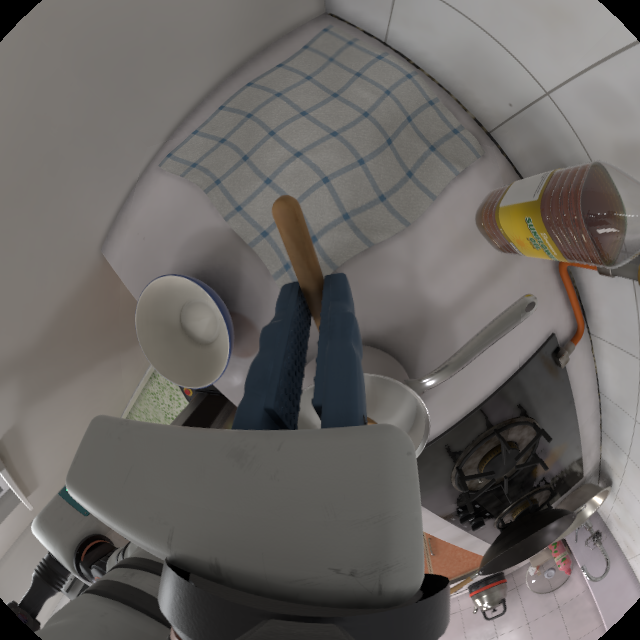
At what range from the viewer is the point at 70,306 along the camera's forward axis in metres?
0.336

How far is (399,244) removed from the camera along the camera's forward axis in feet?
0.969

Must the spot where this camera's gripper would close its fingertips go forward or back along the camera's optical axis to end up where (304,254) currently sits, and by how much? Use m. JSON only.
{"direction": "back", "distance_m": 0.026}

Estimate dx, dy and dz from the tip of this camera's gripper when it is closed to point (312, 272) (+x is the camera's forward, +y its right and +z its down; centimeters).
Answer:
(-1.9, -0.8, -0.7)

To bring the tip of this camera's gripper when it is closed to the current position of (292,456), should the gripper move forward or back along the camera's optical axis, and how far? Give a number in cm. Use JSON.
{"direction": "back", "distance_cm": 8.6}

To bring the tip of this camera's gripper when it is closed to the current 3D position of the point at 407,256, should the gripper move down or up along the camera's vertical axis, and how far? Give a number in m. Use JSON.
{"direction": "up", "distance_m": 0.064}

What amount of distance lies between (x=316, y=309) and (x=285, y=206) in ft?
0.184

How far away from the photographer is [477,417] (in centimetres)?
34.6

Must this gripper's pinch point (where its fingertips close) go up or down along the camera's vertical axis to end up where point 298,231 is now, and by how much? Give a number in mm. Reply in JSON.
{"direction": "up", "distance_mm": 22}

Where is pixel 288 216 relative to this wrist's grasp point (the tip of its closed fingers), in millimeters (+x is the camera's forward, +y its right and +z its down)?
(-38, -17, -27)

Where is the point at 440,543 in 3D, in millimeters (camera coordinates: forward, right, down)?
(953, 695, 1289)

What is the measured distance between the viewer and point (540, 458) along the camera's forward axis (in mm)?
334

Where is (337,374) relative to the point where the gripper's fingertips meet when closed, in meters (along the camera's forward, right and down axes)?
(-0.059, 0.001, 0.032)

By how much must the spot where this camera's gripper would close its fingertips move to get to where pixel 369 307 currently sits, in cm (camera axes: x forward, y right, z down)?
(18.4, 5.8, -0.1)

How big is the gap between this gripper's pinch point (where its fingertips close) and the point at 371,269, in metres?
0.187

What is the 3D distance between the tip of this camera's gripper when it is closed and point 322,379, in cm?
6.6

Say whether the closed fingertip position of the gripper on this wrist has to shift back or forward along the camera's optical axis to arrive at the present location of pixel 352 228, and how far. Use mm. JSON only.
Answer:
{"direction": "forward", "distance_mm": 156}

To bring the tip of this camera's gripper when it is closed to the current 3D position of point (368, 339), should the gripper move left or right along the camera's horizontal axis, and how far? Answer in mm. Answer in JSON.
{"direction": "right", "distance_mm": 59}
